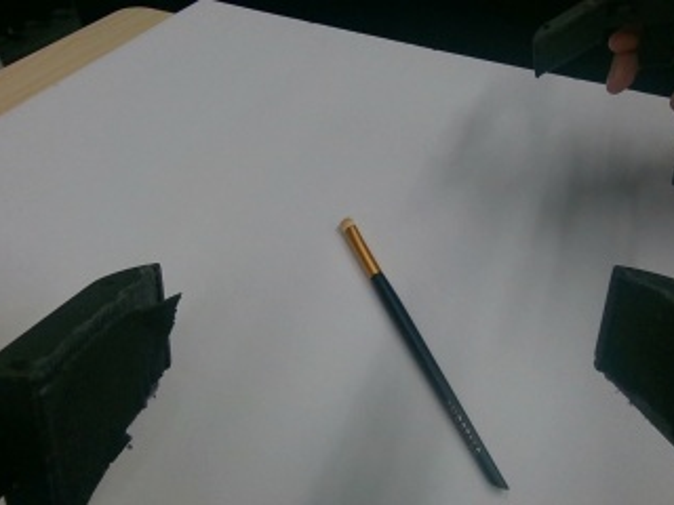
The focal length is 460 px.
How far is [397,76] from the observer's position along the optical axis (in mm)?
381

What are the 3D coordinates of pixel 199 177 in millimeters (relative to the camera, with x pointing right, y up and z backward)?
(-87, 47, -289)

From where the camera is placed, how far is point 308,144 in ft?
1.036

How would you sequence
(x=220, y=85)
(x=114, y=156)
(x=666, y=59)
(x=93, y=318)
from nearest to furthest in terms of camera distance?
(x=93, y=318) < (x=666, y=59) < (x=114, y=156) < (x=220, y=85)

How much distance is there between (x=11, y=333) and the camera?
8.32 inches

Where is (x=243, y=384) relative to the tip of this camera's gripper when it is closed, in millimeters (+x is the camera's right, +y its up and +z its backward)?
(-52, -50, -86)

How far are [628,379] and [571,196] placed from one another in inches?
9.35

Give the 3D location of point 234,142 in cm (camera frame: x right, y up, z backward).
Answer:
(-7.0, 7.6, -31.5)

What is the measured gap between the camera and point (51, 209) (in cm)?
26.6

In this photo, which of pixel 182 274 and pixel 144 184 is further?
pixel 144 184

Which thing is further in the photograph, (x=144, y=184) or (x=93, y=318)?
(x=144, y=184)

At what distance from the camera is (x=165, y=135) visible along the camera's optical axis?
12.48 inches

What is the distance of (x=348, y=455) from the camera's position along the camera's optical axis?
0.182 m

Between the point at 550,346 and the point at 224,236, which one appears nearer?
the point at 550,346

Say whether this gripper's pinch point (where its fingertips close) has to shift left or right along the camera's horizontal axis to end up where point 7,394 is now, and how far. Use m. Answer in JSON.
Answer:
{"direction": "left", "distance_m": 0.051}

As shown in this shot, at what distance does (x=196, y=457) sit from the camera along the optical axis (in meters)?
0.179

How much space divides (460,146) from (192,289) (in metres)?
0.205

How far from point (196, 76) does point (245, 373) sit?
268mm

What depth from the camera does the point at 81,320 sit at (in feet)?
0.222

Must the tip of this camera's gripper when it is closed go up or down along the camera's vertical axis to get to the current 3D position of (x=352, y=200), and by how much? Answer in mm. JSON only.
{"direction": "up", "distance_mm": 39}

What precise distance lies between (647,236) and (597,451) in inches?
5.77

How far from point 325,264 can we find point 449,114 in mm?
175

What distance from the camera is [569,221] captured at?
0.275 m

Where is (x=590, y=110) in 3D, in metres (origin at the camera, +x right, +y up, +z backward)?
(0.200, 0.112, -0.357)

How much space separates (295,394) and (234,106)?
0.233 m

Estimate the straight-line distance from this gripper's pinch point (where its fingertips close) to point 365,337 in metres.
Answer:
0.110

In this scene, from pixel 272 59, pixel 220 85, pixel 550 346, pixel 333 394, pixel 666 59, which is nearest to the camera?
pixel 333 394
